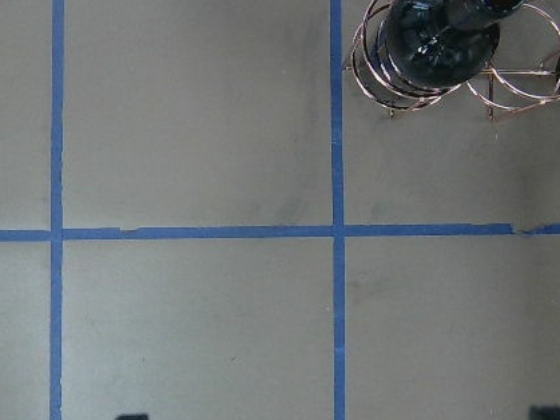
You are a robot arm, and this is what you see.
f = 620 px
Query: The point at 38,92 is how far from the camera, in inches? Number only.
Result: 21.2
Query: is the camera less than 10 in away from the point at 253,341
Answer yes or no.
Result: No
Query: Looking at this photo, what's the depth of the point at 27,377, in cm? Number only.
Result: 54.1
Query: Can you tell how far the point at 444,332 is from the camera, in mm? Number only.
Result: 541
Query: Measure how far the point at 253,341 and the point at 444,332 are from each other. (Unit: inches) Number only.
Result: 6.6
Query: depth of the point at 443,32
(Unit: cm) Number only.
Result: 36.1
